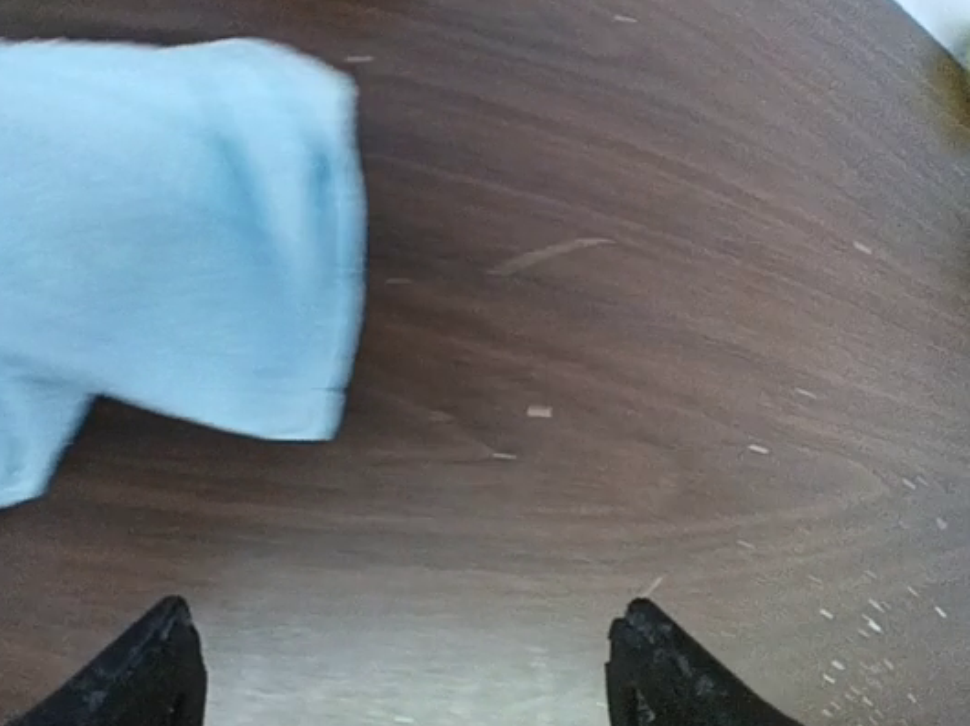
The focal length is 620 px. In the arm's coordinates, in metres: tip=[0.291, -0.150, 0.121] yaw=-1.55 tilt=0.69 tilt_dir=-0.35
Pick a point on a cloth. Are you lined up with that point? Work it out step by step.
Cloth: at (125, 222)
Going straight down, the gripper lands at: (313, 541)
Offset right in the picture ≈ -0.062 m
Offset up in the picture ≈ 0.091 m
Picture right, in the arm's axes = (cos(yaw), sin(yaw)) = (cos(-1.55), sin(-1.55)) = (0.021, -1.000)
Picture up, in the arm's axes = (-sin(yaw), cos(yaw)) = (1.000, 0.021)
Move = offset right × picture right + offset up × picture up = -0.062 × (0.021, -1.000) + 0.091 × (1.000, 0.021) = (0.090, 0.064) m
New position = tip + move = (0.291, -0.150) + (0.090, 0.064) = (0.381, -0.086) m
Distance to move = √(0.090² + 0.064²) = 0.110 m
Lined up (within 0.02 m)? 0.110 ≥ 0.02, so no
